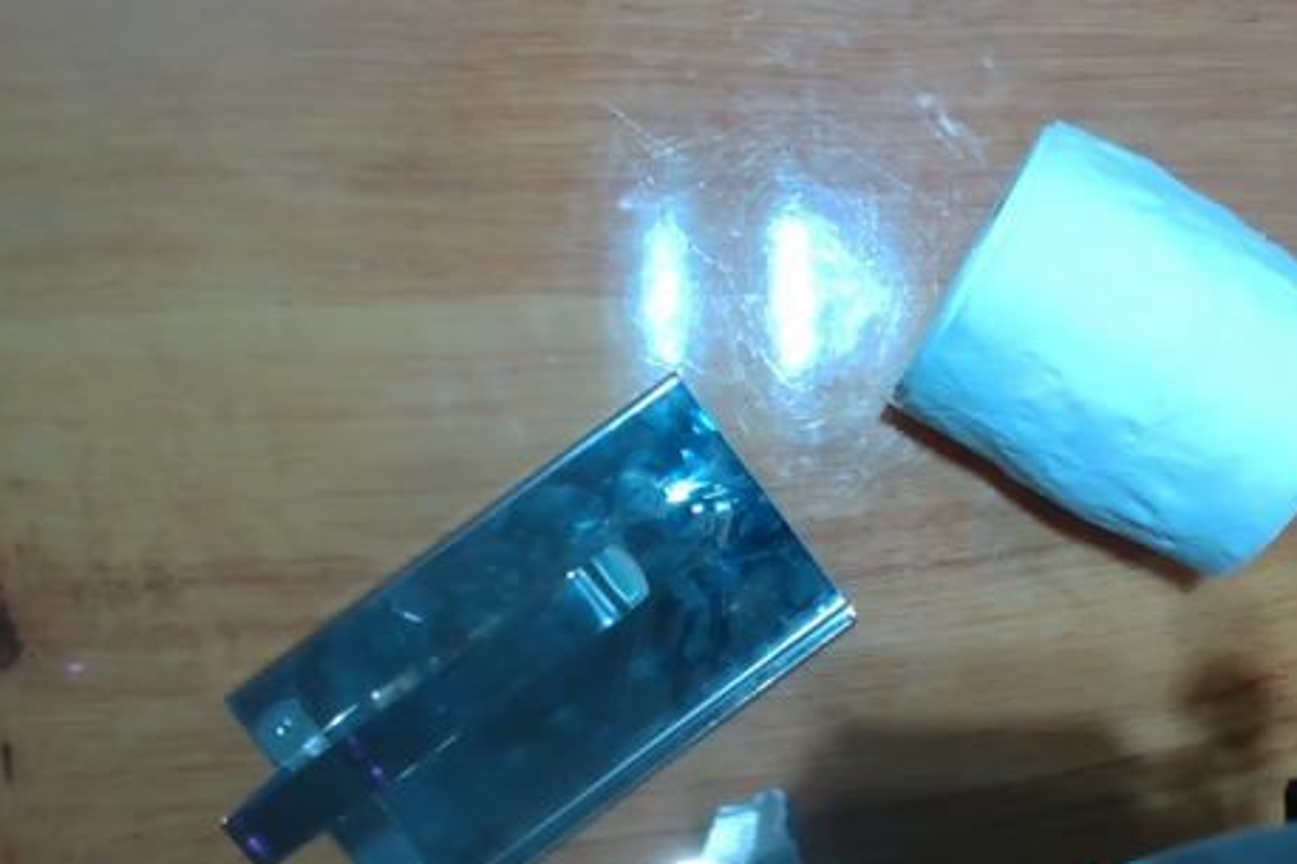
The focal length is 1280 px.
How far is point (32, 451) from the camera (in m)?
0.427
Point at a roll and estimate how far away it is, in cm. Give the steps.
Location: (1145, 352)
Edges: (1062, 506), (1236, 218)
Size in the image = √((1236 - 1062)² + (506 - 218)²) = 336 px
Physical size ≈ 9.3 cm
Depth = focal length · physical size / size in the image = 1280 · 9.3 / 336 = 35.4 cm
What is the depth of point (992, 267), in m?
0.336
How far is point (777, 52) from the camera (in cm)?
42.2
